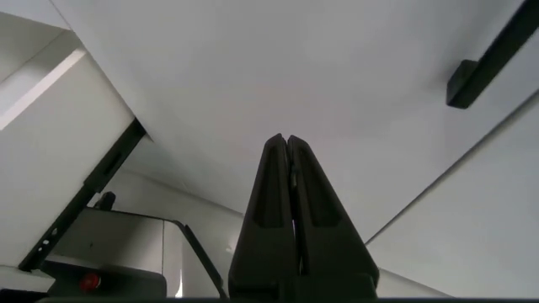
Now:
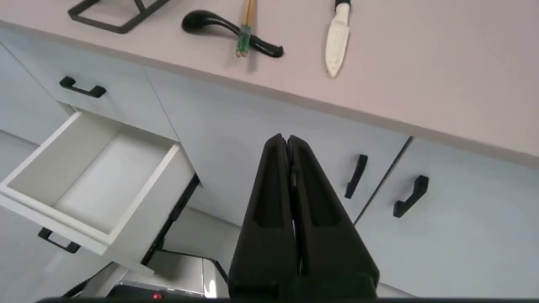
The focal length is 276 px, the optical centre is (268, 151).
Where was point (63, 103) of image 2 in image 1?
out of view
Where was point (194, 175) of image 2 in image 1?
[134, 121]
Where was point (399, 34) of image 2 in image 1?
out of view
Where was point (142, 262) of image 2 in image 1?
[25, 265]
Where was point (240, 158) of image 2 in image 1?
[172, 31]
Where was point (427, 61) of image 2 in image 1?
out of view
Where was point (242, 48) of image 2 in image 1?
out of view
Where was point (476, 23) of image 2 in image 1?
out of view
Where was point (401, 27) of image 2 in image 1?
out of view
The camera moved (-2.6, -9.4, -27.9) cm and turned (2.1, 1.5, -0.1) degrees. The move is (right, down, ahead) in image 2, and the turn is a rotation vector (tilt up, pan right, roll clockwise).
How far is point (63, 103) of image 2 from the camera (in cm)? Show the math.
In image 1: out of view, so can't triangulate
Depth ≈ 65.5 cm
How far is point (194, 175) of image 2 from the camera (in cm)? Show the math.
In image 1: (134, 121)
Lens distortion: small
Without the rotation = (134, 121) rotated by (-2.1, -1.5, 0.1) degrees = (125, 131)
Parallax in x = 125 - 194 = -69 px
Pixels from centre = 125 - 268 = -143 px
Depth = (focal length · move right - pixels from centre · move ahead) / parallax = (276 · (-2.6) - (-143) · (-27.9)) / (-69) = (-717.6 - 3989.7) / (-69) = -4707.3 / (-69) = 68.2 cm
